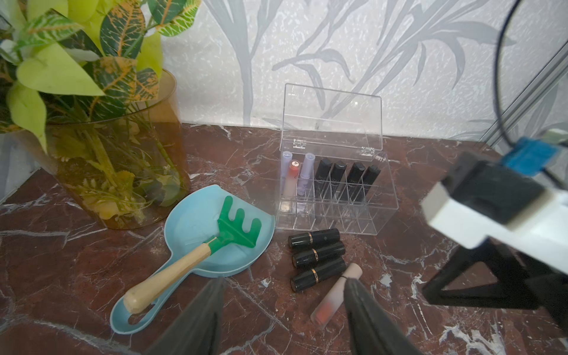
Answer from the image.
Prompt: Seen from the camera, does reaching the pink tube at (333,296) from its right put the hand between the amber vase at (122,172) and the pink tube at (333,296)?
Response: no

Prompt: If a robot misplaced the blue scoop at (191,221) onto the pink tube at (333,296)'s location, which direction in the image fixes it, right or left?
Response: left

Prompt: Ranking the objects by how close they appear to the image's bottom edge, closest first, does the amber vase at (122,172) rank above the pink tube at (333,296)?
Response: no

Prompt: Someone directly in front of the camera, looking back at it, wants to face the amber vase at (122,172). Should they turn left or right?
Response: right

